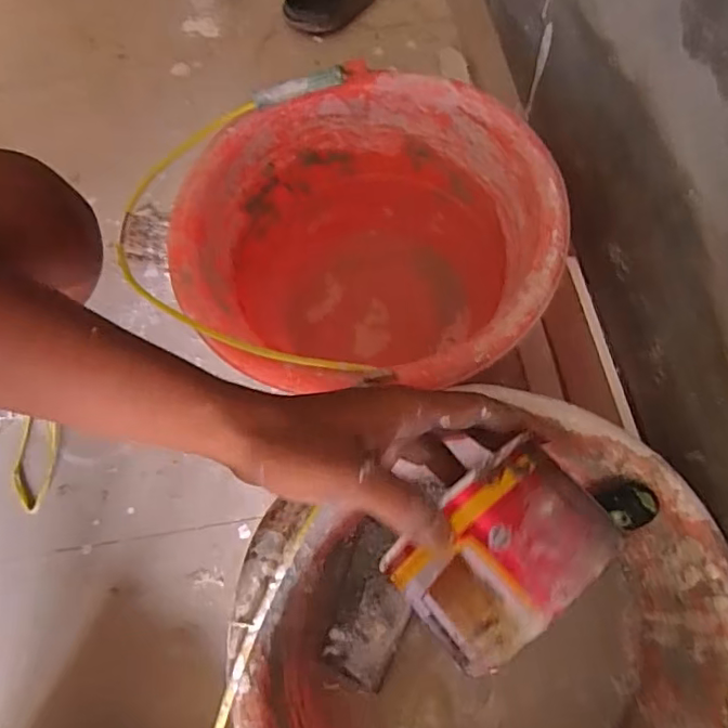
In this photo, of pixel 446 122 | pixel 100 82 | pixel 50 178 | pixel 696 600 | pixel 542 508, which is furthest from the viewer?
pixel 100 82

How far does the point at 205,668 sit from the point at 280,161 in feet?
1.457

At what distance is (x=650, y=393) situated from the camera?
17.50 inches

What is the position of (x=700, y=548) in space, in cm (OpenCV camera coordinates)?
(19.6, 10.8, 35.8)

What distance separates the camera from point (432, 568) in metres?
0.275

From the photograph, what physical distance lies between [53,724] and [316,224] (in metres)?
0.494

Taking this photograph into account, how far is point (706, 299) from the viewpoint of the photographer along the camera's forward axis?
36.4 centimetres

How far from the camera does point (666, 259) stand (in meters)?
0.406

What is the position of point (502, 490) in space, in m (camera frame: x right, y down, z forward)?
(0.062, 0.057, 0.275)

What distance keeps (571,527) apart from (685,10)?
28.3 cm

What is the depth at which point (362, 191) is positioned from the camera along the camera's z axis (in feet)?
1.953

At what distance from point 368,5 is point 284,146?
0.412m

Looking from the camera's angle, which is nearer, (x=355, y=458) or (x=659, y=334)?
(x=355, y=458)

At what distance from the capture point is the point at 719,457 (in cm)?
36.9

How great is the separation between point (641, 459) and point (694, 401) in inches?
2.09

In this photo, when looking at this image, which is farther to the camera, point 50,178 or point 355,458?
point 50,178

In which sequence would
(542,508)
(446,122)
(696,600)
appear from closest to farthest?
(542,508)
(696,600)
(446,122)

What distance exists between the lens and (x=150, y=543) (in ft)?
1.839

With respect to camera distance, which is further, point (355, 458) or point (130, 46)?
point (130, 46)

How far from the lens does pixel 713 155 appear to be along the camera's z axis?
1.088 ft

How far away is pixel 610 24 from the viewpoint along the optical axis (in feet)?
1.377

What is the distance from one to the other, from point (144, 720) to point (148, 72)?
0.752 metres

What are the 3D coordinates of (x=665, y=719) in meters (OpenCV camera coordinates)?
(0.178, 0.210, 0.364)
